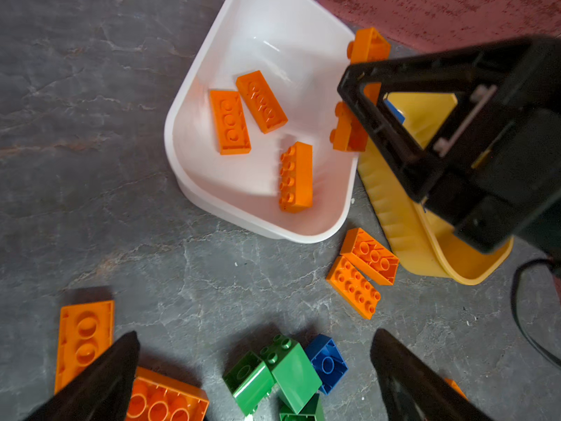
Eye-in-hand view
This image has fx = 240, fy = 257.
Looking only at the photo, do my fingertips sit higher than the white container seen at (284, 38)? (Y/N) N
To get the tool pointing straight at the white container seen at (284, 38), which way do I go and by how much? 2in to the right, 5in up
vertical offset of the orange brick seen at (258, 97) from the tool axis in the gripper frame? 3in up
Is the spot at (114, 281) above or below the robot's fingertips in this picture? above
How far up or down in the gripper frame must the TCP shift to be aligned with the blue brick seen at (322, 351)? 5in down
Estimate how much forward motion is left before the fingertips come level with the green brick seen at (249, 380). 2in
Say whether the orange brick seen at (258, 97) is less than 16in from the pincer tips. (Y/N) Y
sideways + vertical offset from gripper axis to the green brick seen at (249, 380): 0in to the left, 4in down
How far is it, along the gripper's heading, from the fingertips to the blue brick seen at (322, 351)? 3in
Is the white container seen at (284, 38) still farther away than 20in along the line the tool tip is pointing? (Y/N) N
